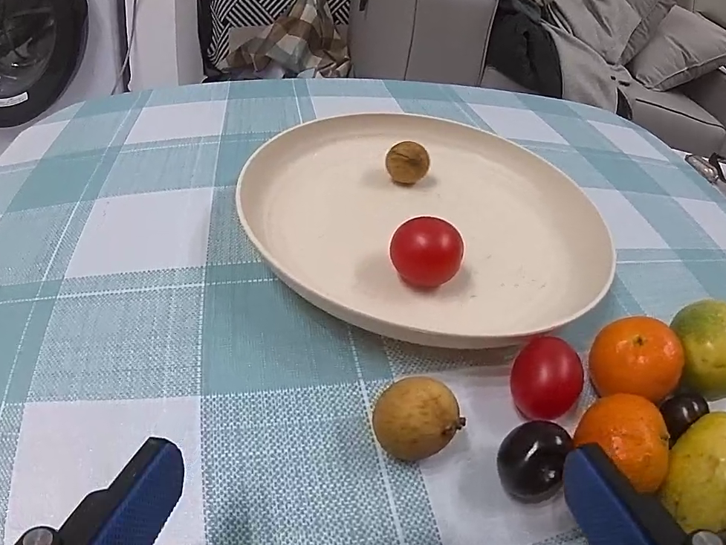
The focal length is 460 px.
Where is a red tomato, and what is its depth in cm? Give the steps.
Position in the image: (423, 248)
Edge pixels: (389, 252), (463, 252)
Size in the image = 463 - 389 = 74 px
Actual size ~ 3.2 cm
Depth = focal length * actual size / size in the image = 460 * 3.2 / 74 = 19.9 cm
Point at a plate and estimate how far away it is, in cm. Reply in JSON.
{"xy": [320, 208], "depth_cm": 23.9}
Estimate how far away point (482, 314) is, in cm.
20.0
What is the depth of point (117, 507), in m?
0.075
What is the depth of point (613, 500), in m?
0.082
